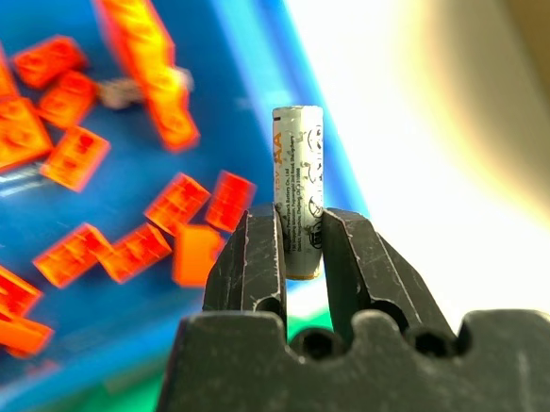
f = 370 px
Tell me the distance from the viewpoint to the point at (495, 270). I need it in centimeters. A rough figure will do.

26

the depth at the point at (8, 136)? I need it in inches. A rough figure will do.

7

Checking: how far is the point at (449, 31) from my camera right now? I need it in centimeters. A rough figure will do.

29

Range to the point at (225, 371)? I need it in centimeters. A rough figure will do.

5

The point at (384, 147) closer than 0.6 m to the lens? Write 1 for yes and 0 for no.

1

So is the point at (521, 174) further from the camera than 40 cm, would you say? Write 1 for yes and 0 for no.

0

